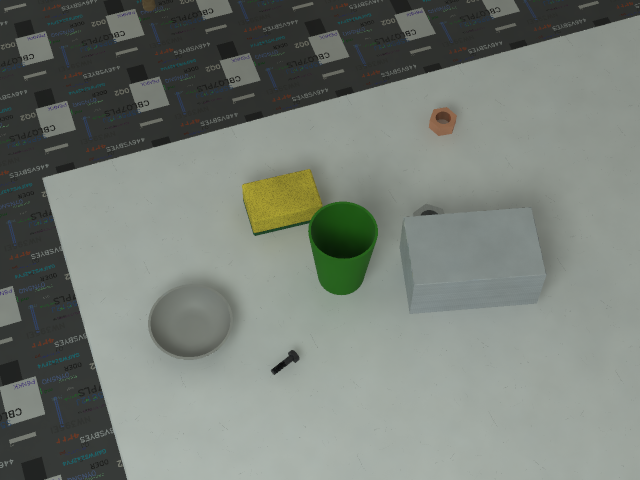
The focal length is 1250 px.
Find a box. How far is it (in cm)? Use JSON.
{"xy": [471, 260], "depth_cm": 147.0}
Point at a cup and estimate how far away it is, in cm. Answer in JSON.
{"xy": [342, 241], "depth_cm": 152.9}
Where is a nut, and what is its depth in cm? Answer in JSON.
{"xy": [444, 116], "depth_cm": 166.1}
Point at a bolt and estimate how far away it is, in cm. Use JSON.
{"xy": [286, 361], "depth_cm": 146.8}
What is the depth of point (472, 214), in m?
1.50
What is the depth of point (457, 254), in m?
1.47
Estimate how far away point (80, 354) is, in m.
2.37
